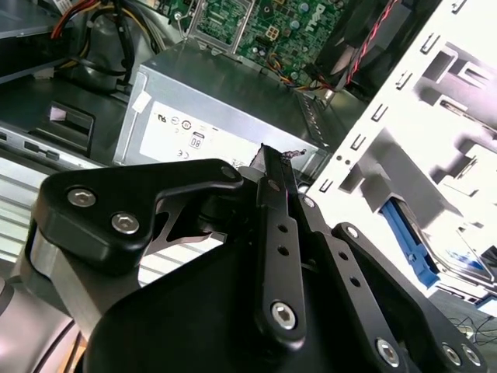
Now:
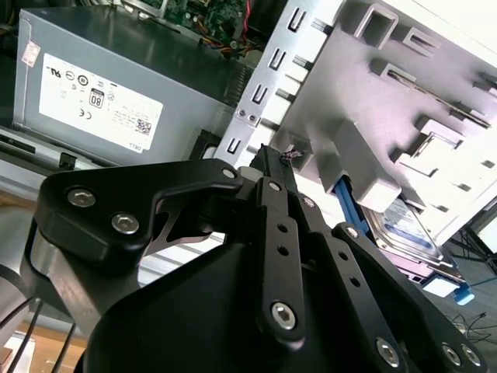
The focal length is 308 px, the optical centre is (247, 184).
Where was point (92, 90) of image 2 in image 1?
[193, 133]
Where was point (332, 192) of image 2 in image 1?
[379, 212]
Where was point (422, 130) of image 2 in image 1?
[466, 154]
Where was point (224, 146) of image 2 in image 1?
[316, 186]
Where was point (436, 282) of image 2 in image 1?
[492, 303]
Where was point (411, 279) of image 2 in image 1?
[467, 300]
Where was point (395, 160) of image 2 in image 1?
[439, 181]
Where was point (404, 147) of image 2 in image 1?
[446, 169]
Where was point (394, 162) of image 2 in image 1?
[437, 183]
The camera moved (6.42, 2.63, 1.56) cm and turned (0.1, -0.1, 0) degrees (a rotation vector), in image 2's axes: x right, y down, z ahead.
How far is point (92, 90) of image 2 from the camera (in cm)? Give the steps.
Same point in image 1: (193, 133)
Lens distortion: small
Corrected for the turn = (193, 133) rotated by (-0.1, 0.1, 0) degrees = (194, 134)
Disparity in x = 194 - 92 = 102 px
Pixels from centre = 194 - 247 = -53 px
Depth = (focal length * move right - pixels from centre * move ahead) / disparity = (308 * 6.42 - (-53) * 1.56) / 102 = (1977.36 - (-82.68)) / 102 = 2060.04 / 102 = 20.2 cm
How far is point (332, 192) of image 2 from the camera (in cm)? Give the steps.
Same point in image 1: (379, 212)
Lens distortion: small
Corrected for the turn = (379, 212) rotated by (-0.1, 0.1, 0) degrees = (380, 213)
Disparity in x = 380 - 332 = 48 px
Pixels from centre = 380 - 247 = 133 px
Depth = (focal length * move right - pixels from centre * move ahead) / disparity = (308 * 6.42 - 133 * 1.56) / 48 = (1977.36 - 207.48) / 48 = 1769.88 / 48 = 36.9 cm
